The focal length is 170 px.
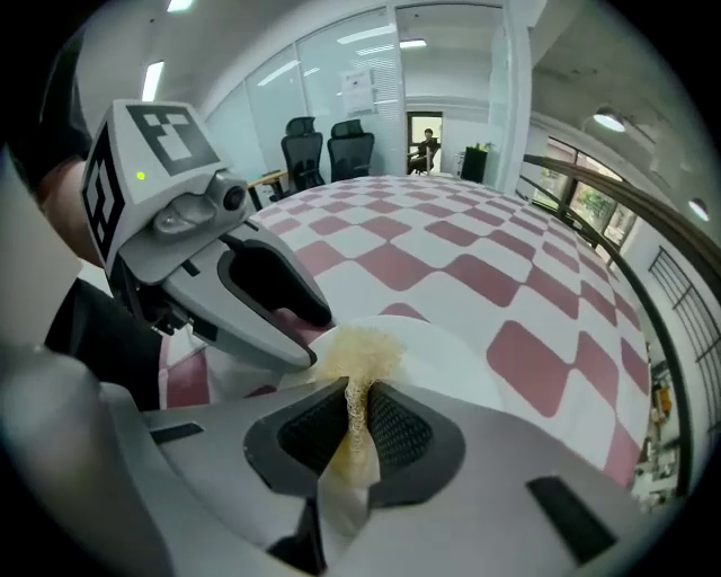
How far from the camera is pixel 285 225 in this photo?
1.130 feet

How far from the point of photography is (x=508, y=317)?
138 millimetres

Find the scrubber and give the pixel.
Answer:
[361,349]

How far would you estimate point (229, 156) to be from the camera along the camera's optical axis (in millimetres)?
2162

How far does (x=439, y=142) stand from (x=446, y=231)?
4.222 meters

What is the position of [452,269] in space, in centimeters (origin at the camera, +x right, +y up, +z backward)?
(11.1, 2.7, -19.3)

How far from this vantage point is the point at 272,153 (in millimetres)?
1881

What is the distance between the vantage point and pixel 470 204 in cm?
35.7

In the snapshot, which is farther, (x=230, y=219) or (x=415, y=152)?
(x=415, y=152)

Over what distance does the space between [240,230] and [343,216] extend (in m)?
0.260

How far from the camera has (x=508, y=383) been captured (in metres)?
0.098

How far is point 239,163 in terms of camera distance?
222.4 centimetres

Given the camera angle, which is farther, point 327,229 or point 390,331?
point 327,229

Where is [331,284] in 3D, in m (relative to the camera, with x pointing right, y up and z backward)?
(-0.035, 0.009, -0.193)

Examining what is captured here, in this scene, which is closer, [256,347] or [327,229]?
[256,347]

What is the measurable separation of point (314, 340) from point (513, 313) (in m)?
0.196

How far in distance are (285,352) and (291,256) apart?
0.089 metres

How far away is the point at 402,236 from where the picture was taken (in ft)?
0.846
